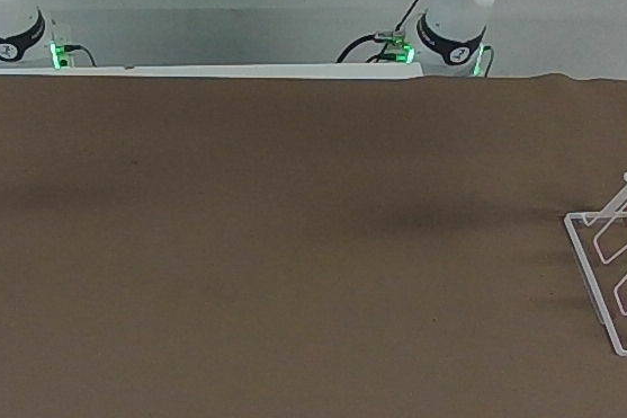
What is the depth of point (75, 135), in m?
1.158
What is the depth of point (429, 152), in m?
1.145
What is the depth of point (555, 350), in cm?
94.2
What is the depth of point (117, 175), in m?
1.109
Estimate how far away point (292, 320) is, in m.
0.968
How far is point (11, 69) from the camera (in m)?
1.251
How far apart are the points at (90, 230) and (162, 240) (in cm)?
11.1
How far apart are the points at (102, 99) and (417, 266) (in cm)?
59.7
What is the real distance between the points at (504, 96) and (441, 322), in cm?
47.6
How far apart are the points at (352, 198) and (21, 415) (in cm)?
58.0
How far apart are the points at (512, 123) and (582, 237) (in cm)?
23.8
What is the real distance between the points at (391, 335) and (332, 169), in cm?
30.0
